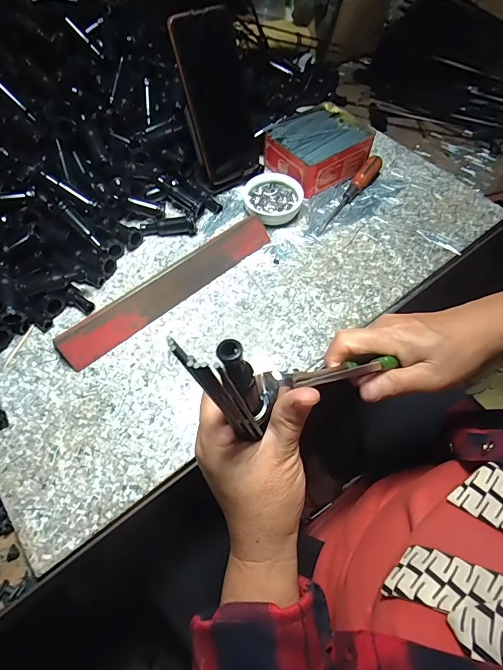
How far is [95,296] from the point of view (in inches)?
16.70

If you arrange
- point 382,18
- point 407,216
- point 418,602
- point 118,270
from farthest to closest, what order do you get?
point 382,18, point 407,216, point 118,270, point 418,602

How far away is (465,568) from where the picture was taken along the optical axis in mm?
219

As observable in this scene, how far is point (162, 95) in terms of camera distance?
52.2 centimetres

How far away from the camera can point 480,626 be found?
18.2 cm

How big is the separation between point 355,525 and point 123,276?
1.219ft

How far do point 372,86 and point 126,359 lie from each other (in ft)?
2.190

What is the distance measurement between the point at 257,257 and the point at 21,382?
27.9 centimetres

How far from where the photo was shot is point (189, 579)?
45.5 cm

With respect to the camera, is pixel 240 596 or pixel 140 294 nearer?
pixel 240 596

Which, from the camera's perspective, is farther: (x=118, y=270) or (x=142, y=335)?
(x=118, y=270)

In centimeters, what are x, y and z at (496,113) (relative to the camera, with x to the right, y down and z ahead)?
(38.4, -34.8, 59.5)

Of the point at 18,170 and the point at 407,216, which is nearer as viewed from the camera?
the point at 18,170

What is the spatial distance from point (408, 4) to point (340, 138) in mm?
404

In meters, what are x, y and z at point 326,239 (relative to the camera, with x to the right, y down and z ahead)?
(0.092, -0.118, 0.469)

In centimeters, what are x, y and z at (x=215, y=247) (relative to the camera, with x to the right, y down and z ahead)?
(-4.1, -9.9, 42.9)

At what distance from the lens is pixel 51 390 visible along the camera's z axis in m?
0.365

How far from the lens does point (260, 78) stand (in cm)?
60.0

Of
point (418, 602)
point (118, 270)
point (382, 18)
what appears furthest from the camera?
point (382, 18)

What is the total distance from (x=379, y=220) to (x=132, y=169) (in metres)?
0.311

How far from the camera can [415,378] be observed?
290mm

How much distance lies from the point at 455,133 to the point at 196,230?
1.528ft

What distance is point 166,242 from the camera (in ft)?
1.527
